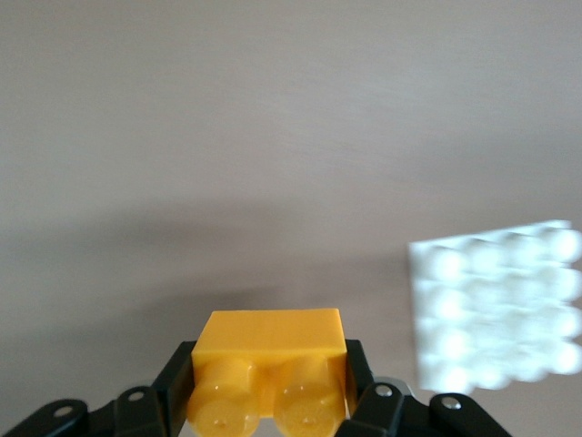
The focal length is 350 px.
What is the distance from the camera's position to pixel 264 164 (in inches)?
10.10

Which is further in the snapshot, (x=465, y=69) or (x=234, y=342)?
(x=465, y=69)

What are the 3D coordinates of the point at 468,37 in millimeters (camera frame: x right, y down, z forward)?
(130, -137, 259)

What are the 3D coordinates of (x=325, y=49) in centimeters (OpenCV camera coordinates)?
(2.2, -12.2, 24.9)

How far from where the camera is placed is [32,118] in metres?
0.235

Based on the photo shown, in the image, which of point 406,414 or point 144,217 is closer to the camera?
point 406,414

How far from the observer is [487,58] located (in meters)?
0.263

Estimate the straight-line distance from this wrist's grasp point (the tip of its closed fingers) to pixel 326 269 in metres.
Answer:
0.118

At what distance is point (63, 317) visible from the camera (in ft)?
0.845

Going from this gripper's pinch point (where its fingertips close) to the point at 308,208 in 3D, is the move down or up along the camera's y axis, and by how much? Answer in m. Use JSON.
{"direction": "up", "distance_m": 0.073}

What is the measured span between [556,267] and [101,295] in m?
0.358

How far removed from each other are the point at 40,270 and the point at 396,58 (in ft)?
0.983

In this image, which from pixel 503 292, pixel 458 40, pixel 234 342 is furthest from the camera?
pixel 503 292

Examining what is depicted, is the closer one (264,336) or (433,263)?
(264,336)

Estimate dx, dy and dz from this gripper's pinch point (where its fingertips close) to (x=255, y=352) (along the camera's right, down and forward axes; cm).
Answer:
(-0.5, -1.1, -2.6)

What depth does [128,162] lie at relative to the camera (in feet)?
0.807

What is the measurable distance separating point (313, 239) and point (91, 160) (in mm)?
167

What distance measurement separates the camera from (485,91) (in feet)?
0.874

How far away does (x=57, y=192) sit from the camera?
24.4cm

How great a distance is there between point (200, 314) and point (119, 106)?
15.9cm

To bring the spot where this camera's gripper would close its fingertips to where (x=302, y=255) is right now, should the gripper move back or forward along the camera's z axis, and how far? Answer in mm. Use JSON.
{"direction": "forward", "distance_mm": 106}

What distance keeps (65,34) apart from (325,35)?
0.173m

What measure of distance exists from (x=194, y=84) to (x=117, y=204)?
100mm

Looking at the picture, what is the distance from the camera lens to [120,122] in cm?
24.1

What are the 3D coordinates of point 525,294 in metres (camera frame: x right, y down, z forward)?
(0.189, 0.059, 0.286)

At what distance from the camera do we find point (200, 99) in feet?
0.803

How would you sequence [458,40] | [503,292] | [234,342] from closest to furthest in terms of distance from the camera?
[234,342], [458,40], [503,292]
